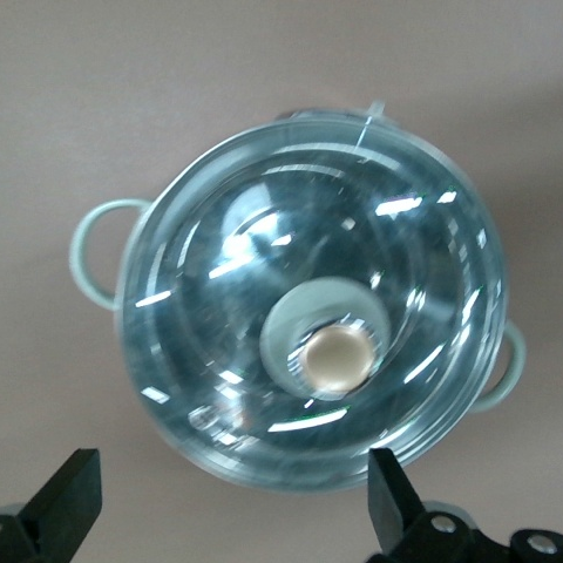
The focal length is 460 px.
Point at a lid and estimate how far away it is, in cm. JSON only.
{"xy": [311, 293], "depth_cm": 24.7}
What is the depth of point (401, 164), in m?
0.283
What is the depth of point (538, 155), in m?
0.405
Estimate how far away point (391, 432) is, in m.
0.323
